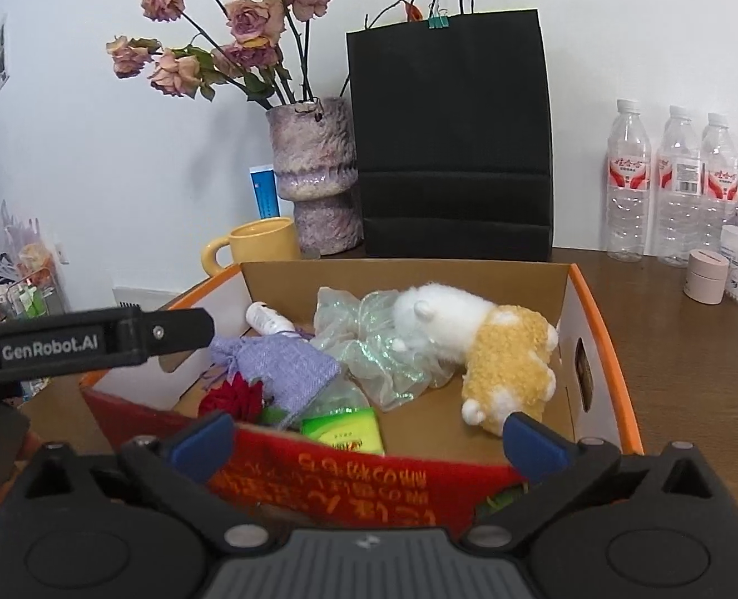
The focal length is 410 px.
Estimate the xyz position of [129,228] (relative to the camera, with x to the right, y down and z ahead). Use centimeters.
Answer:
(-67.8, -20.7, 102.2)

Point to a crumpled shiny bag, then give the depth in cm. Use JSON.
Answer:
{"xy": [370, 344], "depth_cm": 29.3}

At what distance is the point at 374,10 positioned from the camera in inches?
21.07

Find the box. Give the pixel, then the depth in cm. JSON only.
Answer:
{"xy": [348, 472], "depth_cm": 17.0}

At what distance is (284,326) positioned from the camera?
37.5 cm

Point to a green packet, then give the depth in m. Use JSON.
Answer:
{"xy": [342, 430], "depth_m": 0.246}

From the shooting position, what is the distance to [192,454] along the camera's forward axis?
96 millimetres

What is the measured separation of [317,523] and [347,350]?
0.120 meters

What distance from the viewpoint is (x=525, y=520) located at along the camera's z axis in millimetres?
57

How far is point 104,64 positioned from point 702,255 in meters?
1.325

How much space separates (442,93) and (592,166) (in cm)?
24.9

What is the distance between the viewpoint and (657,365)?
290mm

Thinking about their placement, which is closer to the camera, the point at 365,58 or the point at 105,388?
the point at 105,388

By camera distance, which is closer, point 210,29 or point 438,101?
point 438,101

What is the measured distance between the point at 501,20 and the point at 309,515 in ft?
1.656

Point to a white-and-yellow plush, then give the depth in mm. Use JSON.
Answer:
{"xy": [481, 339], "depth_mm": 267}

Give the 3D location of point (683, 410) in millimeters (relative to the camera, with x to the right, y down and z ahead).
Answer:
(236, 80, 236)

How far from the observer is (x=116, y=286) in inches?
46.30

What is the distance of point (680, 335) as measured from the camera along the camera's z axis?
1.060 feet

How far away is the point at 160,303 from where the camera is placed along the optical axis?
1.082 meters

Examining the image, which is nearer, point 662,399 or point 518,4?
point 662,399
